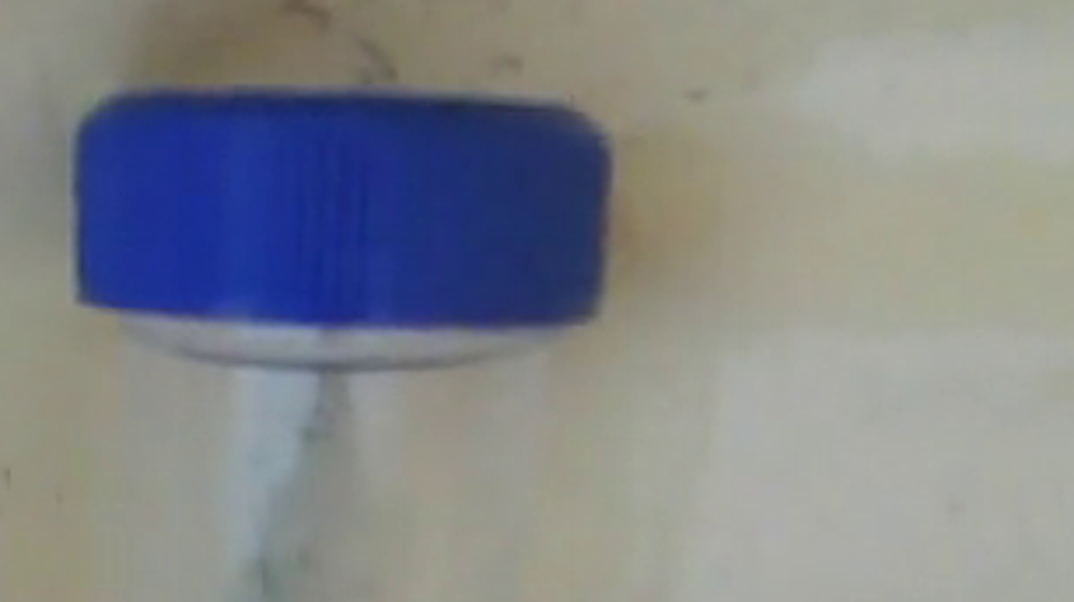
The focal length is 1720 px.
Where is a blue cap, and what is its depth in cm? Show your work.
Pixel: (334, 211)
Edges: (342, 92), (342, 327)
Size in the image = 327 - 92 = 235 px
Physical size ≈ 1.3 cm
Distance = focal length * physical size / size in the image = 1720 * 1.3 / 235 = 9.5 cm
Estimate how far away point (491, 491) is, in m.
0.12
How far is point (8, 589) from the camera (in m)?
0.13
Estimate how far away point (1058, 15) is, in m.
0.11
